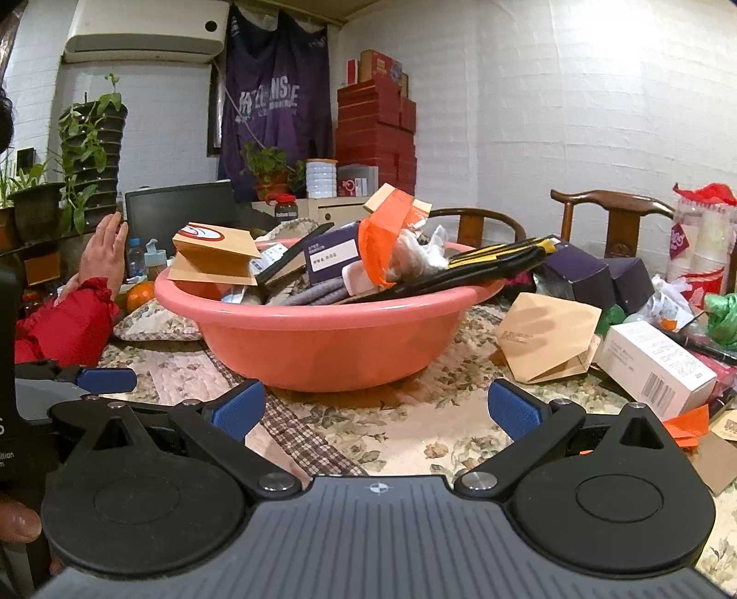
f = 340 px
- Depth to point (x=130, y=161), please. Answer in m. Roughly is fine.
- I'd estimate 1.21 metres.
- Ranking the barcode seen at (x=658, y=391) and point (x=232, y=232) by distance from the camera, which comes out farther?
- The more distant is point (x=232, y=232).
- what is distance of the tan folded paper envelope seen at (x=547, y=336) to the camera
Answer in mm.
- About 319 millimetres.
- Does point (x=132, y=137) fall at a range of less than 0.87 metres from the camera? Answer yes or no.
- no
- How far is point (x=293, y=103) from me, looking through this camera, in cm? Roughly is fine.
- Maybe 163 centimetres.
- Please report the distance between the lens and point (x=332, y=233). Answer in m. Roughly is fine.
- 0.30 metres from the camera.
